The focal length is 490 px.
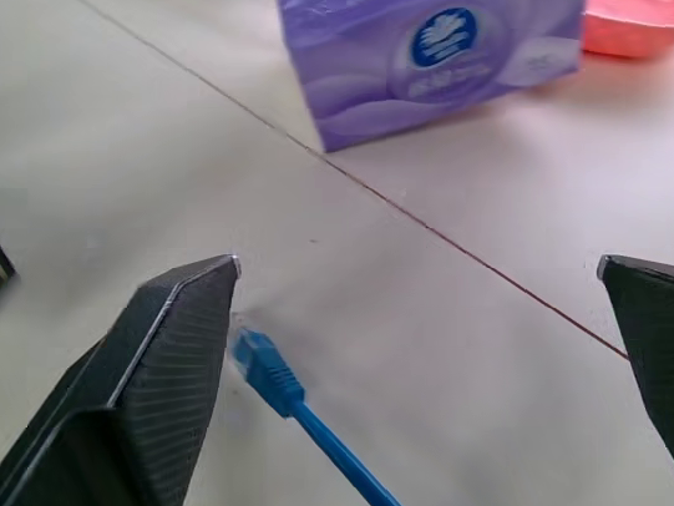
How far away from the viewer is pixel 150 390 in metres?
0.064

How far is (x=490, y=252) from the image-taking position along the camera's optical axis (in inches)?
6.87

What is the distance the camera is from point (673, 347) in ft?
0.257

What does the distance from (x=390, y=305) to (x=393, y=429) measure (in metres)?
0.041

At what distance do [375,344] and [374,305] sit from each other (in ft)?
0.048

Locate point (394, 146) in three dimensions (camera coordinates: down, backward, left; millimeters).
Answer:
(-46, -213, -25)

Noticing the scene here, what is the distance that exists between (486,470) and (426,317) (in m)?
0.049

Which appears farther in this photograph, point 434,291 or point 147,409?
point 434,291

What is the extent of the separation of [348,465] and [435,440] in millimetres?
25

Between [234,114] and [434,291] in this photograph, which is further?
[234,114]

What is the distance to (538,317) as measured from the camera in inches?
6.12

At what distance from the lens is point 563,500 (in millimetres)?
116

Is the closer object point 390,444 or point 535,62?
point 390,444

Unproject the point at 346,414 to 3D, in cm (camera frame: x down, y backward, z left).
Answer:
(4.4, -13.4, -0.3)

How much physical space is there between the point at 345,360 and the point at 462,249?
62 millimetres

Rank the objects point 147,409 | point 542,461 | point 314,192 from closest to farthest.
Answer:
point 147,409 < point 542,461 < point 314,192

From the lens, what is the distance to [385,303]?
16.0 cm

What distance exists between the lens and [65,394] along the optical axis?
0.195 ft

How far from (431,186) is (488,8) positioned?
0.228 ft

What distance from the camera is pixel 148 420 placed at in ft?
0.210

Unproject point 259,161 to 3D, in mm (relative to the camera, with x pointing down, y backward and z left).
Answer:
(-39, -207, 33)

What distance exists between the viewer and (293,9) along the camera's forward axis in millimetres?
169

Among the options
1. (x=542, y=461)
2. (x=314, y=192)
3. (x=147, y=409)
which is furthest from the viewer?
(x=314, y=192)
